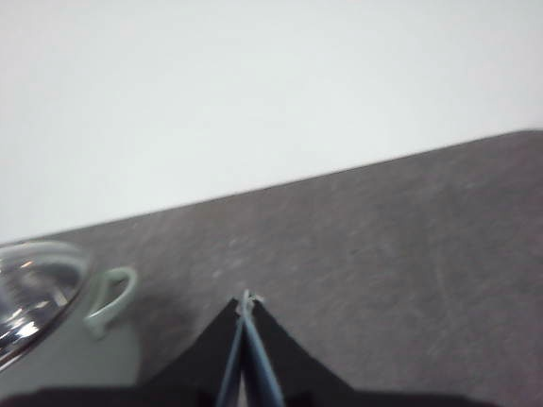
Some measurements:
Q1. If an object at the centre and the pot handle were listed from right to left, would the pot handle be listed before or after the centre object?
A) after B) before
A1. A

Q2. From the camera, which is not to the left of the other, the pot handle or the lid?
A) the lid B) the pot handle
A2. B

Q3. When the gripper slides sideways to push the lid, which side of the gripper trails, left or right, from the camera's view?
A) right B) left
A3. A

